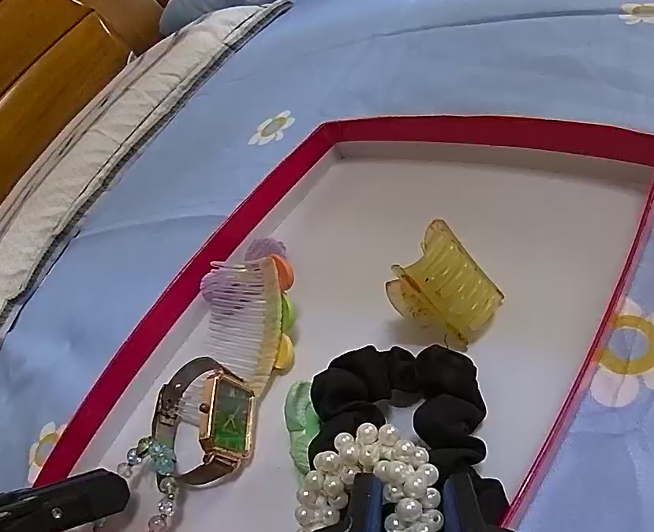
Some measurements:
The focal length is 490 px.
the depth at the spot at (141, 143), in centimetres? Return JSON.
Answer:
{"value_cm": 61}
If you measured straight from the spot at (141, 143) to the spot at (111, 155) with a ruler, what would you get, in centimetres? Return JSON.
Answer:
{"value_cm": 4}
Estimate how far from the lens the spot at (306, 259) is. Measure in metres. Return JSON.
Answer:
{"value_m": 0.26}
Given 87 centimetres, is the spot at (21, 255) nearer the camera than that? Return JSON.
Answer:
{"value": true}
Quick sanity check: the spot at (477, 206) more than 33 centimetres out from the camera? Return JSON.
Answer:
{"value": false}
